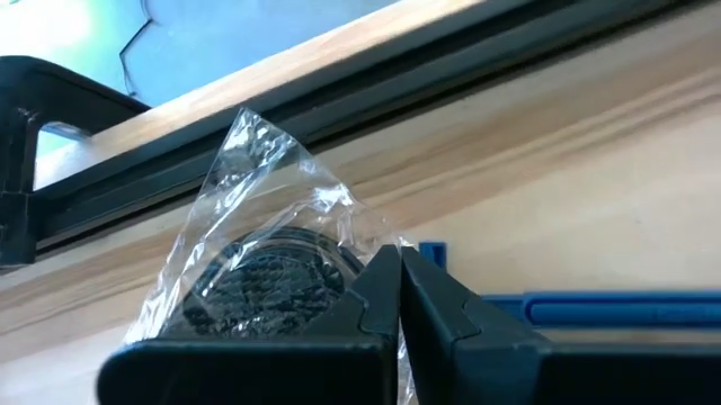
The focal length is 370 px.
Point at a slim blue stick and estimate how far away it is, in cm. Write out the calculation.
Location: (596, 306)
Edges: (601, 291), (601, 327)
Apparent size = 327 − 291 = 36 px
Actual size ≈ 1.0 cm
Distance from the camera = focal length × actual size ÷ apparent size = 370 × 1.0 ÷ 36 = 10.3 cm
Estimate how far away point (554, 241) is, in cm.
11.1
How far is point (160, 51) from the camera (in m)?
1.24
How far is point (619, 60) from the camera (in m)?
0.11
